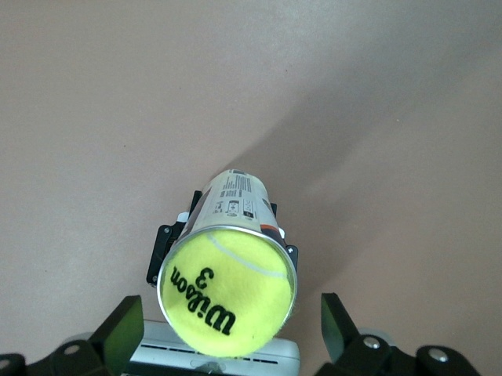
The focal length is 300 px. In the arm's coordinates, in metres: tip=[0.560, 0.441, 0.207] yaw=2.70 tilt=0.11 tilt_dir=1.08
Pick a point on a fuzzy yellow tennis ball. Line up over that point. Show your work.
Fuzzy yellow tennis ball: pixel (227, 294)
Spot straight below the gripper: (232, 299)
Error right in the image ≈ -0.002 m
Error up in the image ≈ 0.009 m
Image right, in the arm's axes = (cos(yaw), sin(yaw)) = (cos(2.70), sin(2.70)) = (-0.904, 0.427)
Image up, in the arm's axes = (-sin(yaw), cos(yaw)) = (-0.427, -0.904)
Move = error right * image right + error up * image up = -0.002 * (-0.904, 0.427) + 0.009 * (-0.427, -0.904) = (-0.002, -0.009) m
Goal = tip + move = (0.560, 0.441) + (-0.002, -0.009) = (0.558, 0.432) m
Length of the move = sqrt((-0.002)^2 + (-0.009)^2) = 0.009 m
Lined up already (within 0.02 m)? 0.009 < 0.02, so yes
